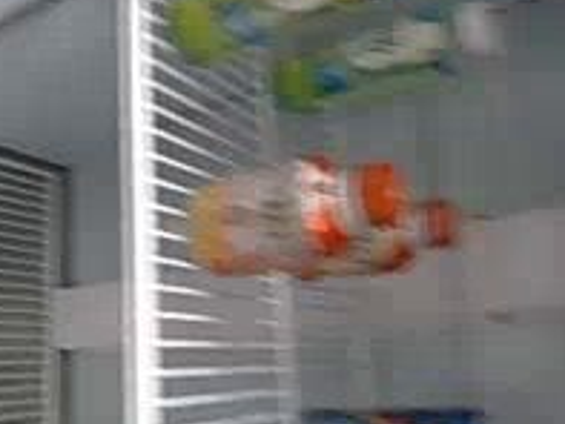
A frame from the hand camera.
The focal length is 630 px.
Question: Which is farther from the spot the photo was taken from, point 431,388 or point 230,116?
A: point 230,116
B: point 431,388
Answer: B

Question: Quick one: point 414,330 or point 253,256, which is farther out from the camera?
A: point 414,330
B: point 253,256
Answer: A

Question: what depth is point 468,330 at
A: 1280 millimeters
B: 2759 millimeters
C: 276 millimeters
D: 594 millimeters
Answer: D

Question: Estimate depth: point 4,47.
A: 284 millimeters
B: 572 millimeters
Answer: B

Question: Looking at this photo, what's the depth of point 55,4?
A: 519 millimeters
B: 242 millimeters
C: 113 millimeters
Answer: A

